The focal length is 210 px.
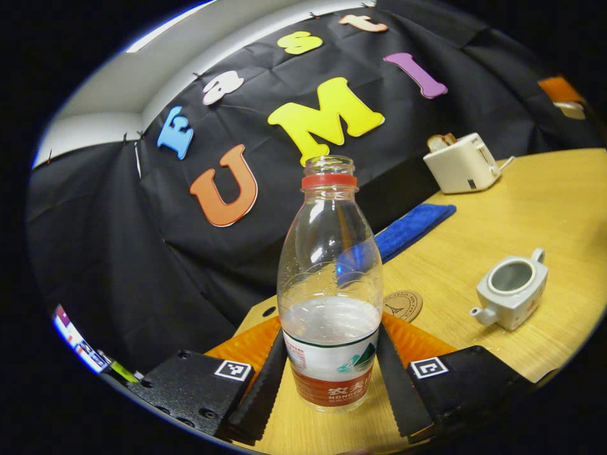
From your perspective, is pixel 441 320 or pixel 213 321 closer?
pixel 441 320

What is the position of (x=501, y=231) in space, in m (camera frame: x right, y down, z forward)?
(0.320, 0.005, 0.211)

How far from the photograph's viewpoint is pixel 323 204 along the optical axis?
9.3 cm

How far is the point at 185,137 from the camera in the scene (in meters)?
0.75

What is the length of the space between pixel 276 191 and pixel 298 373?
24.19 inches

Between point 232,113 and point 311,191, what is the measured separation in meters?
0.83

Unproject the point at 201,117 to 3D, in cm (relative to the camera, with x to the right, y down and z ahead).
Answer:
(-49.4, -56.8, 71.5)

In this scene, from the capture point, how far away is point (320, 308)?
86 millimetres

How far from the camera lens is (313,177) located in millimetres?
92

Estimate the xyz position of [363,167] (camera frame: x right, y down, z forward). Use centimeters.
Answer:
(18.1, -21.5, 58.4)

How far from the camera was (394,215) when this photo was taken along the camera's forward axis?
1.986 ft

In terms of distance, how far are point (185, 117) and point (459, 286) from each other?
1207 millimetres

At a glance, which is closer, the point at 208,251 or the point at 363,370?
the point at 363,370

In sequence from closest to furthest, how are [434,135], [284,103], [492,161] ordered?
[492,161], [434,135], [284,103]

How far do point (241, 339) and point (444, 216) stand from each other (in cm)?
47.4

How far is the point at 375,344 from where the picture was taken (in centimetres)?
8.9

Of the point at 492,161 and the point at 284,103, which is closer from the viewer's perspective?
the point at 492,161

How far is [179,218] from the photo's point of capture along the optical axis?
2.416ft

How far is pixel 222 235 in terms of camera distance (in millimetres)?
714

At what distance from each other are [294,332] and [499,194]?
1.703 feet

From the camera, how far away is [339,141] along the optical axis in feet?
1.92

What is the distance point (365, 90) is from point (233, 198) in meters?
0.65

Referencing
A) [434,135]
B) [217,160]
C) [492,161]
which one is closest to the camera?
[492,161]
